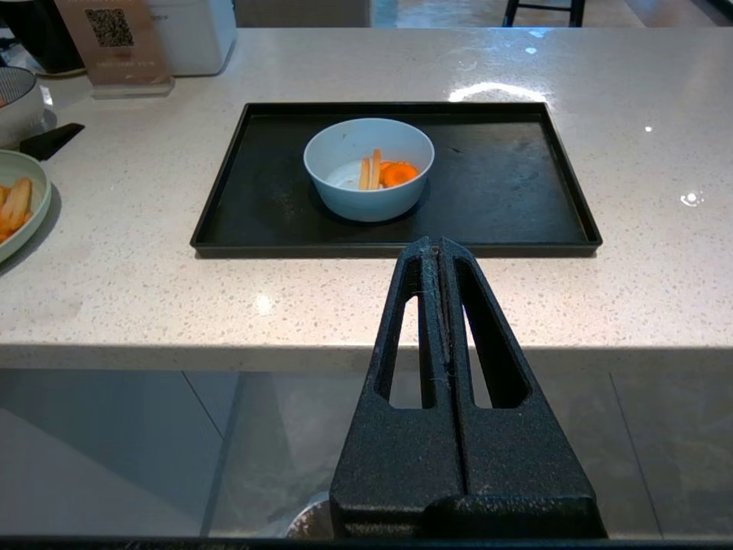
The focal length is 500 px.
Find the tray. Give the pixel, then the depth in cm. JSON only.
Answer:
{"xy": [515, 198], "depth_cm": 48.7}

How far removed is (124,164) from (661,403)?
1.275 meters

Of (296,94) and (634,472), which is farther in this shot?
(634,472)

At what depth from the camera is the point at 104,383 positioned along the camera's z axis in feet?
2.130

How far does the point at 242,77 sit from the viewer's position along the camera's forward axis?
682 mm

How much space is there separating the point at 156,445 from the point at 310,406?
1.611ft

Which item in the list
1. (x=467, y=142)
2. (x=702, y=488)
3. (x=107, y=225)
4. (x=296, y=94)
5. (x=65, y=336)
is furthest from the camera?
(x=702, y=488)

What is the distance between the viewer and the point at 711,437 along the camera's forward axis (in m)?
1.135

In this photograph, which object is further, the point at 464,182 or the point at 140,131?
the point at 140,131

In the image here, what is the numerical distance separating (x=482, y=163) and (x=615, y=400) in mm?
952

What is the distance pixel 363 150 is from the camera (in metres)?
0.516

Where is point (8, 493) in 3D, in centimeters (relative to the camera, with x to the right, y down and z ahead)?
(-35.0, 21.4, 49.9)

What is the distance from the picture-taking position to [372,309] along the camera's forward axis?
1.327 ft

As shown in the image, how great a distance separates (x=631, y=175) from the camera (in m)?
0.521

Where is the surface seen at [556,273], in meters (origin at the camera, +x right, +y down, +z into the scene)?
(0.167, -0.002, 0.429)

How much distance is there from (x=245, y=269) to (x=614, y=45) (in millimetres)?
660

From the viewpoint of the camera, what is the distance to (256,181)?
20.26 inches

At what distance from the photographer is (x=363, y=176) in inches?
19.60
